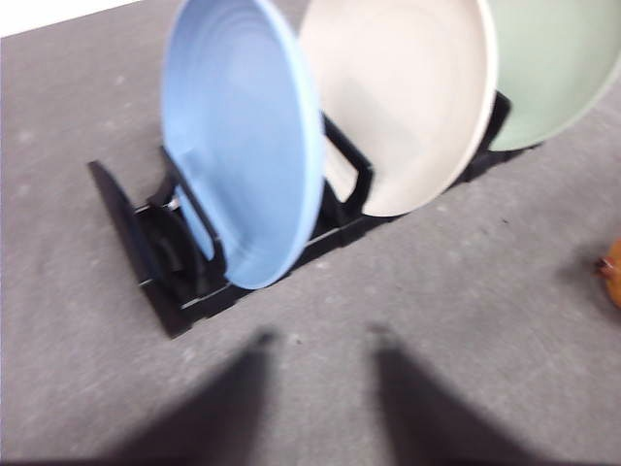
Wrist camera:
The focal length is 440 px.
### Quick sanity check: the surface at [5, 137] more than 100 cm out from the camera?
No.

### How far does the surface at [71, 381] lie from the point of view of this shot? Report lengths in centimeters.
Estimated at 31.1 cm.

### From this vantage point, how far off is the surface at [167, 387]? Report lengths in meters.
That's 0.310 m.

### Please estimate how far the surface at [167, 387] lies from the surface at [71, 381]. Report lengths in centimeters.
Somewhere around 6.8 cm.

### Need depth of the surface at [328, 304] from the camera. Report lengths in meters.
Close to 0.351 m.

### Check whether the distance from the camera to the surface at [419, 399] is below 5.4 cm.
No.

